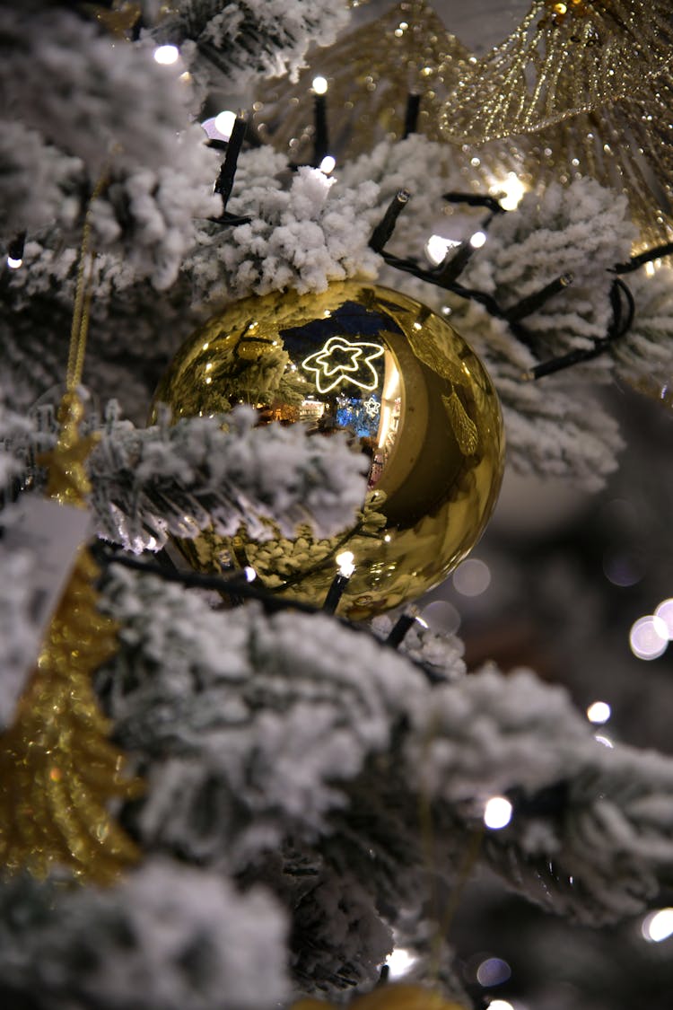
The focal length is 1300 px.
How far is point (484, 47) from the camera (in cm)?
44.8
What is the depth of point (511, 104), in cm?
42.9
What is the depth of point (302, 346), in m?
0.364
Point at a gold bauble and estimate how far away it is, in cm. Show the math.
Location: (379, 408)
Endpoints: (260, 299), (448, 572)
Size in pixels = sqrt((448 - 260)^2 + (572 - 299)^2) = 331 px
Physical size: about 9.4 cm
Depth = focal length * physical size / size in pixels = 1300 * 9.4 / 331 = 36.9 cm
